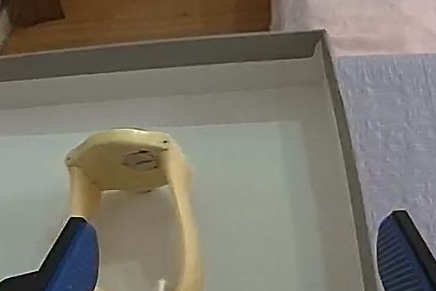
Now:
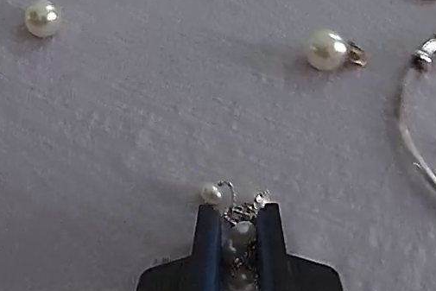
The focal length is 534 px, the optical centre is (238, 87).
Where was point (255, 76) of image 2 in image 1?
out of view
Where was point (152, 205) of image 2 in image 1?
out of view
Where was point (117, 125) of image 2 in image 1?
out of view
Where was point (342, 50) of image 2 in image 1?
out of view
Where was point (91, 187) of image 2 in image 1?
out of view
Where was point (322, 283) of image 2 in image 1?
on the gripper
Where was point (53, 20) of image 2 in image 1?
out of view
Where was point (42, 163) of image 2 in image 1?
out of view
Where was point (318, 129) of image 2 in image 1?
out of view
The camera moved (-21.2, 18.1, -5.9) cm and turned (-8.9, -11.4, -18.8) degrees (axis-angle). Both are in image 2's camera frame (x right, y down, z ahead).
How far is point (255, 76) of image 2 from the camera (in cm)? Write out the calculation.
In image 1: out of view, so can't triangulate
Depth by eye ~ 16.0 cm
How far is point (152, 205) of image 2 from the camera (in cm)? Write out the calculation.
In image 1: out of view, so can't triangulate
Depth by eye ~ 13.5 cm
